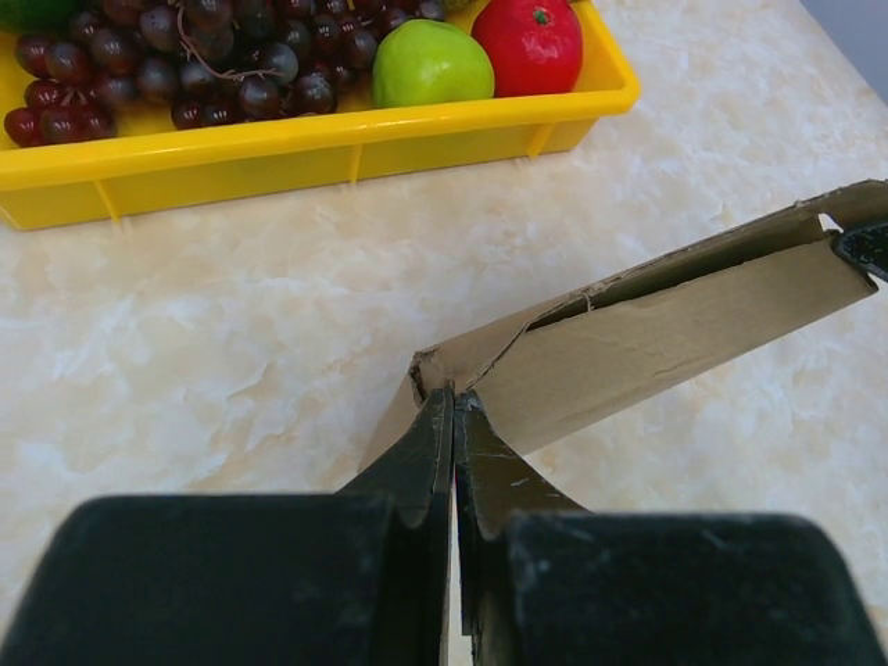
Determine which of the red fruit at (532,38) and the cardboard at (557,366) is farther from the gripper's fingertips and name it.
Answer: red fruit
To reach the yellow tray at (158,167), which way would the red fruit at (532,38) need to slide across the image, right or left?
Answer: left
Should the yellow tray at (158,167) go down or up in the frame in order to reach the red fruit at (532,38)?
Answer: up
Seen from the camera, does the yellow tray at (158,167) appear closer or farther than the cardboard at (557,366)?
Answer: farther
